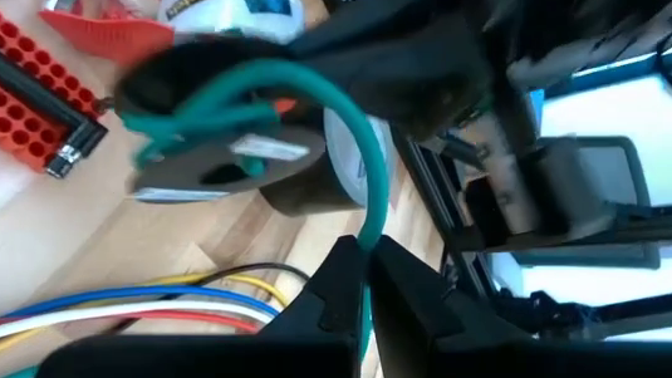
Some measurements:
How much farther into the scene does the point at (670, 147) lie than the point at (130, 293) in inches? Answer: 45.4 inches
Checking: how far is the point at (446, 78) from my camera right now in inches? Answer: 5.6 inches
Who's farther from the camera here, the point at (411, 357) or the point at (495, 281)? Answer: the point at (495, 281)
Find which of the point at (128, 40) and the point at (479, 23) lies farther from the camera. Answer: the point at (128, 40)
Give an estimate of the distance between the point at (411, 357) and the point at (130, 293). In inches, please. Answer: 7.5 inches
